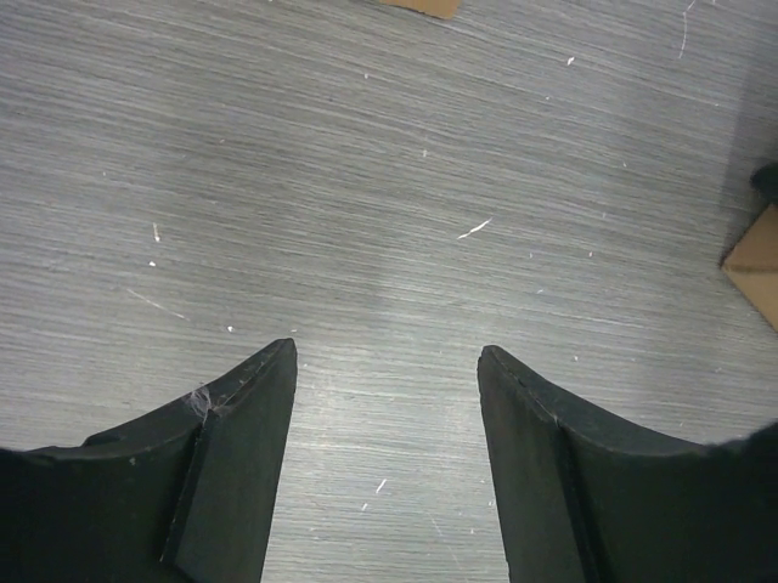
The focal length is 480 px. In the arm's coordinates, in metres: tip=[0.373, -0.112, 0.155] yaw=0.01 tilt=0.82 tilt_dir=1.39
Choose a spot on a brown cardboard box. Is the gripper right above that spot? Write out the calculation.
Brown cardboard box: pixel (749, 266)
Spot straight below the gripper: (337, 303)
Offset right in the image ≈ 0.277 m
Offset up in the image ≈ 0.024 m
Image right, in the arm's axes = (cos(yaw), sin(yaw)) = (cos(0.01), sin(0.01)) = (1.000, 0.010)
Image up, in the arm's axes = (-sin(yaw), cos(yaw)) = (-0.010, 1.000)
Move = offset right × image right + offset up × image up = 0.277 × (1.000, 0.010) + 0.024 × (-0.010, 1.000) = (0.277, 0.027) m
Goal = tip + move = (0.373, -0.112) + (0.277, 0.027) = (0.650, -0.085) m
Length of the move = √(0.277² + 0.027²) = 0.278 m
Lined up (within 0.02 m)? 0.278 ≥ 0.02, so no
